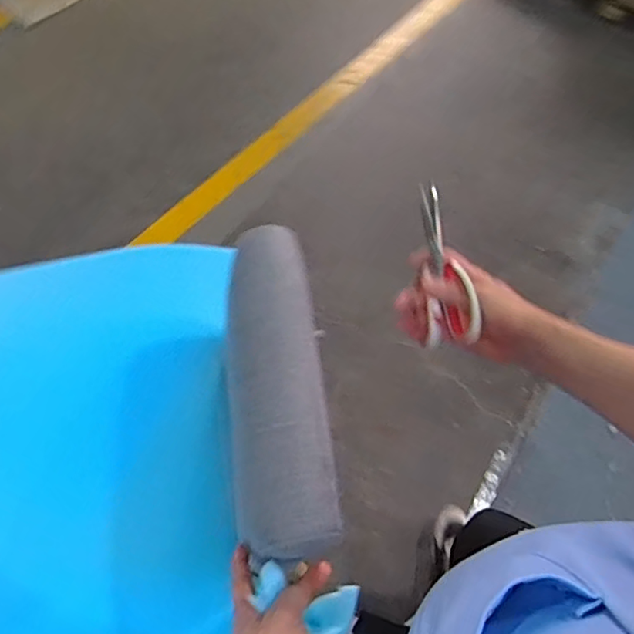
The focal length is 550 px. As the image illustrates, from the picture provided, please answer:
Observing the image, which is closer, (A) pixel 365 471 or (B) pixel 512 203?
(A) pixel 365 471

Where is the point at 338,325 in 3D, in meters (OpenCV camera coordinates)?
(0.065, 0.027, 1.666)

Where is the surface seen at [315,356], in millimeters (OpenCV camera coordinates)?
(-1, 40, 556)

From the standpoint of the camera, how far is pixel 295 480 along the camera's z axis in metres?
0.48

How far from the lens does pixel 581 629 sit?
0.24 m

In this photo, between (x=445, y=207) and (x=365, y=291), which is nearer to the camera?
(x=365, y=291)

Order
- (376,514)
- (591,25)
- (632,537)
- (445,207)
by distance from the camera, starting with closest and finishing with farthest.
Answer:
(632,537)
(376,514)
(445,207)
(591,25)

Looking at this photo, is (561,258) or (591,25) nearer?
(561,258)

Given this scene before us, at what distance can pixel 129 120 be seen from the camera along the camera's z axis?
1.97 metres

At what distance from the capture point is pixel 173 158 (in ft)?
6.98

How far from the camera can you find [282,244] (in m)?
0.60

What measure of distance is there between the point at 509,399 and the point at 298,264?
1162mm

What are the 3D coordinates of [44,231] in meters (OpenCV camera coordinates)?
(-0.985, -0.308, 1.977)

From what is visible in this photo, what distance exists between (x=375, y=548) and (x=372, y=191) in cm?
112.8

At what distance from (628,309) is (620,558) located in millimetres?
1718

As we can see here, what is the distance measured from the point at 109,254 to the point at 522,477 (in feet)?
3.89

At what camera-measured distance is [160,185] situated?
80.20 inches

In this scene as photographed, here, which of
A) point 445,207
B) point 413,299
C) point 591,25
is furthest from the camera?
point 591,25

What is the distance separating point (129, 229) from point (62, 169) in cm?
30.9

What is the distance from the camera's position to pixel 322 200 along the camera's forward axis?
71.92 inches

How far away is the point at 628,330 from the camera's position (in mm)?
1808

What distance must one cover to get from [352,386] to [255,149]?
3.272 feet

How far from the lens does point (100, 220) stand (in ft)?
6.64
